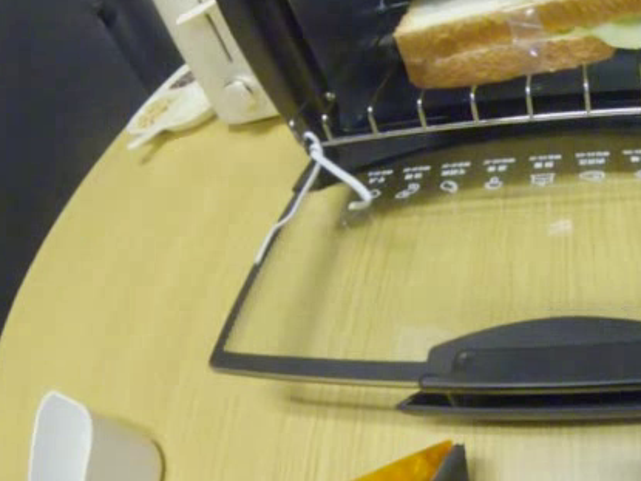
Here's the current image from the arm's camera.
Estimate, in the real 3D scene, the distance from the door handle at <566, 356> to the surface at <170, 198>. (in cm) around 34.3 centimetres
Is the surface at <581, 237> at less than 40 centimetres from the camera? yep
